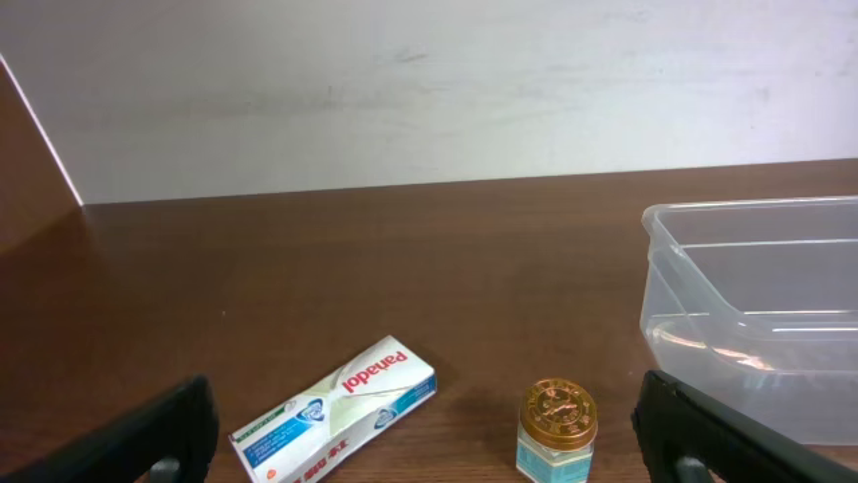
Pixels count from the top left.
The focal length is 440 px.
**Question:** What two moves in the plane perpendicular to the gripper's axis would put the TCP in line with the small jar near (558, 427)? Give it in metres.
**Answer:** 0.065 m right, 0.109 m down

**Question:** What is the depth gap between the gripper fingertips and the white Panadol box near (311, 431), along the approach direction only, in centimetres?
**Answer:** 10.5 cm

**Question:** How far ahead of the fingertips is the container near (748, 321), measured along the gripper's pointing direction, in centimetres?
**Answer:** 10.7 cm

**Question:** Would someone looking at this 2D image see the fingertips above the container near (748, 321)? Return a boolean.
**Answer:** false

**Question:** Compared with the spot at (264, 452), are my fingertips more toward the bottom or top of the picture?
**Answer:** top

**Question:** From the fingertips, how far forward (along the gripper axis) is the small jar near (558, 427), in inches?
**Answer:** 3.4 in

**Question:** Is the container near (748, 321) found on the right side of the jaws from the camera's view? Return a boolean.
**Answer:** true

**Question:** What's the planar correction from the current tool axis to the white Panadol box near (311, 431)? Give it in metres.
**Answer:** 0.068 m left, 0.135 m down

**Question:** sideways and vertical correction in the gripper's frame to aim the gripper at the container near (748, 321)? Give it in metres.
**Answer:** 0.161 m right, 0.059 m down

